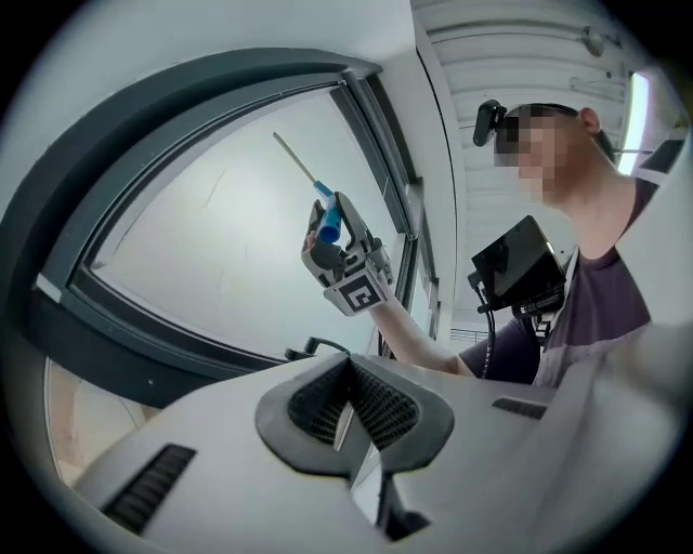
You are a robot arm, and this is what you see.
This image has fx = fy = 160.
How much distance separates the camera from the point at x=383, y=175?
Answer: Roughly 0.645m.
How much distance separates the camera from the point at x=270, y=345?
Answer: Roughly 0.292m.
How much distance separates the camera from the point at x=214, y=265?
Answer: Roughly 0.219m.
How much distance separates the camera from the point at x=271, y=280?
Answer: Roughly 0.306m.
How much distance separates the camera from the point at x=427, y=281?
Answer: Roughly 2.414m.
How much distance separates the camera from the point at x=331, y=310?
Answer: Roughly 0.459m.
